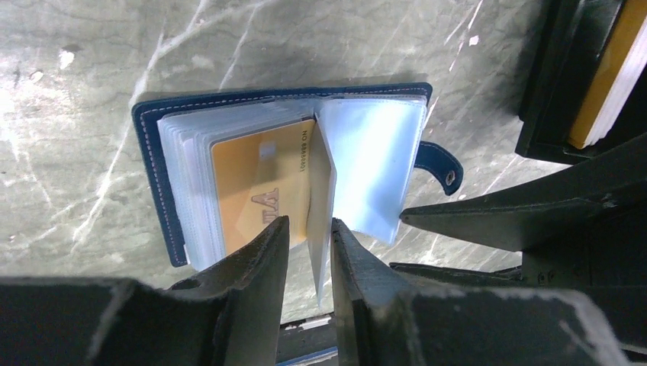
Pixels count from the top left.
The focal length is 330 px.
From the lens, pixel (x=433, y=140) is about 23.5cm away.
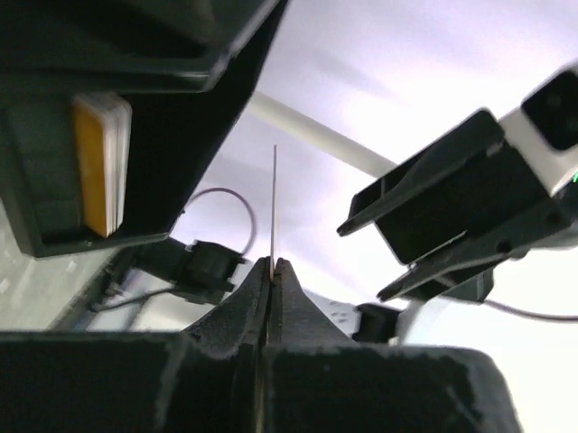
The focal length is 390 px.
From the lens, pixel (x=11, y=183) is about 13.6cm away.
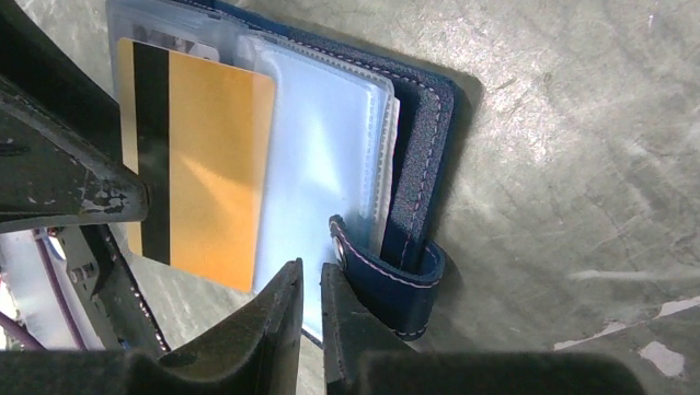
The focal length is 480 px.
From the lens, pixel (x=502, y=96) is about 10.5cm away.
